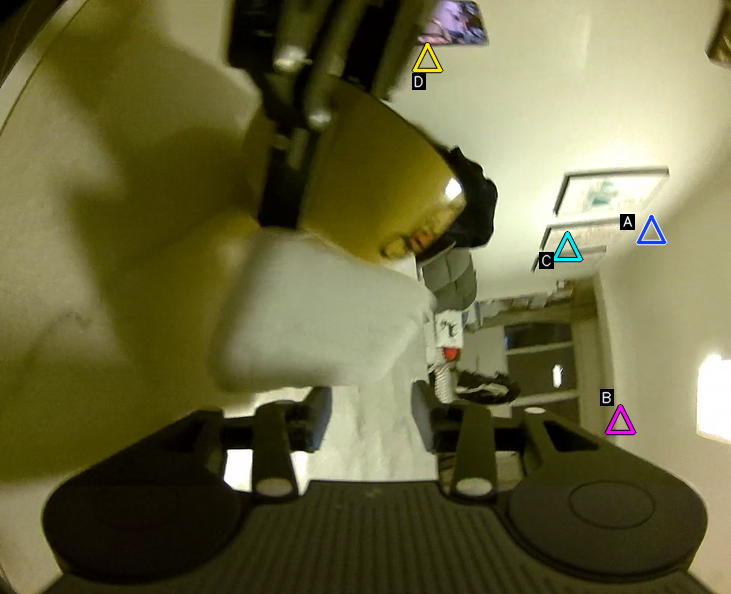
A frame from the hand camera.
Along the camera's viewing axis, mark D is 0.88 meters out.
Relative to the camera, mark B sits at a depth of 2.99 meters.
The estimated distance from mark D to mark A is 2.40 meters.
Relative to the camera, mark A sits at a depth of 2.05 meters.
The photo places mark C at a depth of 2.47 meters.
